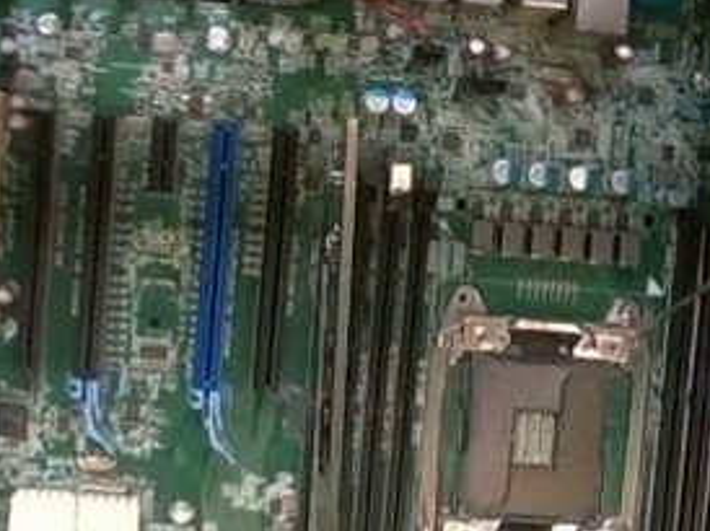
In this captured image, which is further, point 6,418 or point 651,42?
point 651,42

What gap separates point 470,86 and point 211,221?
101 mm

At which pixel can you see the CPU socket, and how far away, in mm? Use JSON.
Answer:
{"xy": [529, 457], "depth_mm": 365}

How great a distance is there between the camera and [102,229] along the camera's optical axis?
338mm

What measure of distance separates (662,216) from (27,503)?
0.791 ft

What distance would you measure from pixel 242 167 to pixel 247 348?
6.2 cm

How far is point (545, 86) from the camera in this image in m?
0.362

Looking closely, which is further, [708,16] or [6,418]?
[708,16]

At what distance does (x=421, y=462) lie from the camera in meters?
0.360

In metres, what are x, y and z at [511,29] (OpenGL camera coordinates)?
(0.053, 0.081, -0.359)

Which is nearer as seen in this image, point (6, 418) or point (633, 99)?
point (6, 418)

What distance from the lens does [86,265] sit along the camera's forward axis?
13.42 inches

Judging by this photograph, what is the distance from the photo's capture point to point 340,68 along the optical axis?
1.163 ft

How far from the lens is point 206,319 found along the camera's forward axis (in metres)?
0.341

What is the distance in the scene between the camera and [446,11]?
0.355 metres

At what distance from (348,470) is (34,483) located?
109 millimetres

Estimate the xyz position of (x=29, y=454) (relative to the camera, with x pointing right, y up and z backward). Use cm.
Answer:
(-11.3, -6.6, -34.2)

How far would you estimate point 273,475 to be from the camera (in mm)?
353
